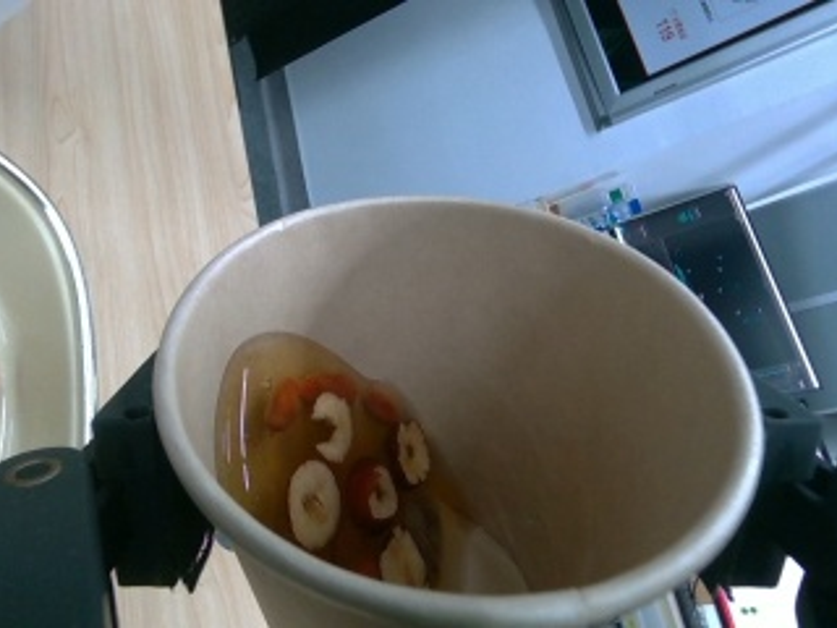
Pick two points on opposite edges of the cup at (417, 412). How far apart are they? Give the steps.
Actual size ≈ 7.1 cm
Opposite edges: (158, 412), (759, 412)
Apparent size = 759 − 158 = 601 px
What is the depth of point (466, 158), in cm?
149.7
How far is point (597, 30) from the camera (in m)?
1.348
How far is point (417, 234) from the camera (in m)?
0.106
